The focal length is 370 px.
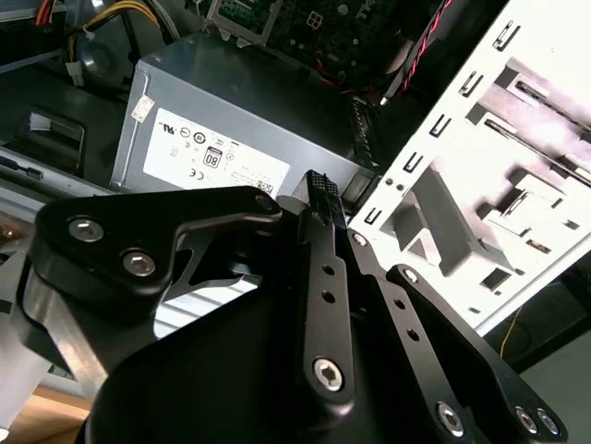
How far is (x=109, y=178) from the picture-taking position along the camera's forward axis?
0.241m

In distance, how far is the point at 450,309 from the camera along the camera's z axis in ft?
0.344

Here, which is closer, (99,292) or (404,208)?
(99,292)

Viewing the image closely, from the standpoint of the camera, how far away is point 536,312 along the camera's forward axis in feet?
5.312

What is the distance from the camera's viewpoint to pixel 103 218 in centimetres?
7.9

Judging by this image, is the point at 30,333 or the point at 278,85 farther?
the point at 278,85

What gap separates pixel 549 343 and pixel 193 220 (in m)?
2.133

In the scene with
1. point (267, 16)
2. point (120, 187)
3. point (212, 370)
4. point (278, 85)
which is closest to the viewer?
point (212, 370)

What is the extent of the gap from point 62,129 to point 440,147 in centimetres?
20.9

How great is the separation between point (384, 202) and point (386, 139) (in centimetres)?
6.8

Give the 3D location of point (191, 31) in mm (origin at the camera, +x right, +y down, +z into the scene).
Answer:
(-87, -160, 309)

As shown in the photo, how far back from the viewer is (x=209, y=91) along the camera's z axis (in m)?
0.191

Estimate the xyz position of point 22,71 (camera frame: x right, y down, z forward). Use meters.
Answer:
(-0.227, -0.124, 0.302)

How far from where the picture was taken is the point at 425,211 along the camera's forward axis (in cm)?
34.5

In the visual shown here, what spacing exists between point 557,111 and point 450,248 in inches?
7.10

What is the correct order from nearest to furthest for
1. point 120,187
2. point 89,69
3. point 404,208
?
1. point 120,187
2. point 89,69
3. point 404,208

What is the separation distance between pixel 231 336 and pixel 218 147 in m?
0.149

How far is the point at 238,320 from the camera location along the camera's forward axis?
78mm

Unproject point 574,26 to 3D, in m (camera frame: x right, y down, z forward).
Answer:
(0.234, -0.161, 0.302)

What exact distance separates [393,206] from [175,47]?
160mm

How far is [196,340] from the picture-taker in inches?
2.72

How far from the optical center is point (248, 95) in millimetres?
212
